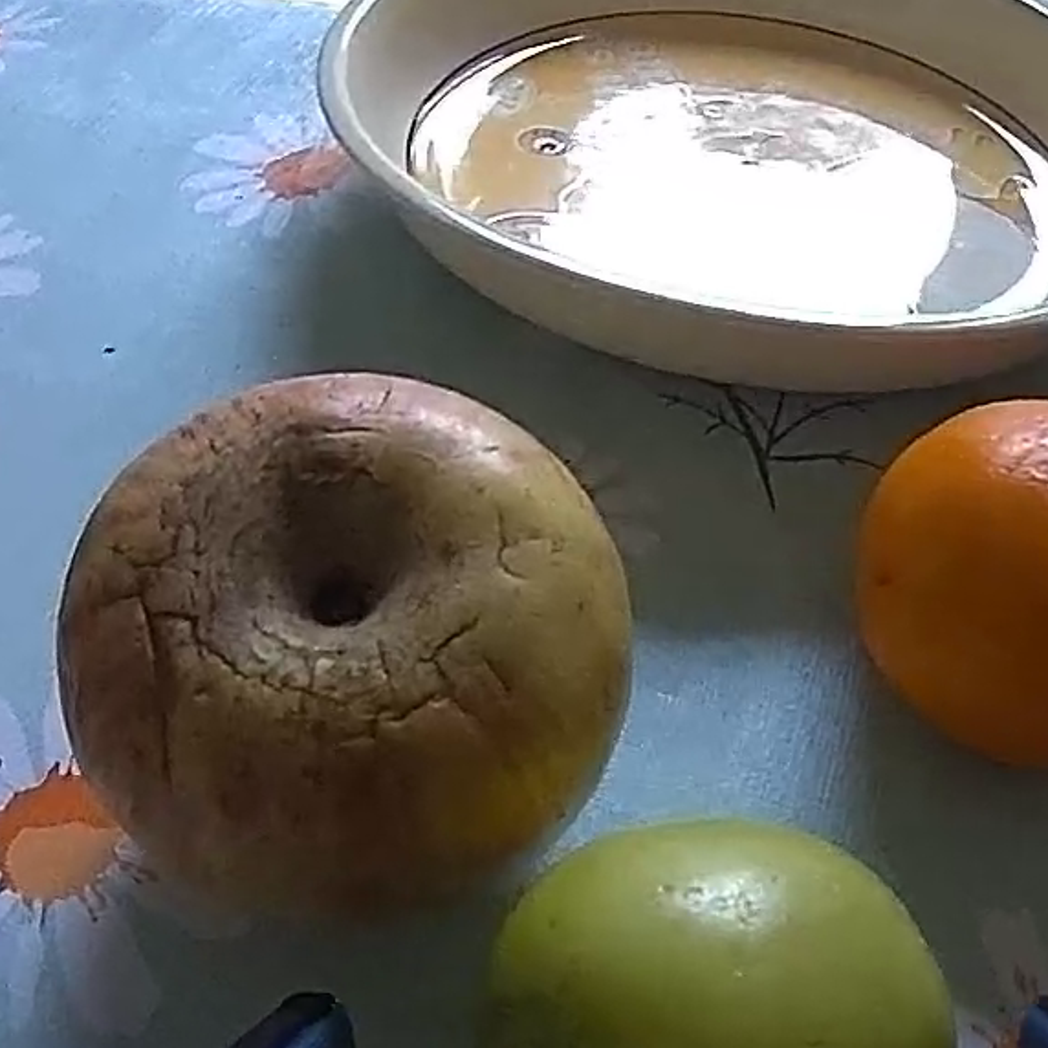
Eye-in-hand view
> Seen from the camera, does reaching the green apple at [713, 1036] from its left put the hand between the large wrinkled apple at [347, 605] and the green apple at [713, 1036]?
yes
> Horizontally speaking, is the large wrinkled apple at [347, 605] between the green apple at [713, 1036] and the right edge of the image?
no
